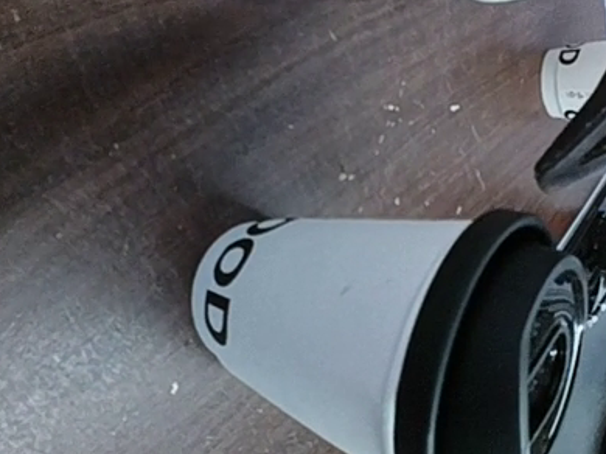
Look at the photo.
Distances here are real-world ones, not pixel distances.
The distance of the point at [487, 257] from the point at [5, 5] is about sixteen centimetres.
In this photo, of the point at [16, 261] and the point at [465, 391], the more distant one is the point at [16, 261].
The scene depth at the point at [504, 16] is thirty-three centimetres.
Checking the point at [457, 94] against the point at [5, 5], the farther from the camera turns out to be the point at [457, 94].
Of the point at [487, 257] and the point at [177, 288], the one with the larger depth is the point at [177, 288].
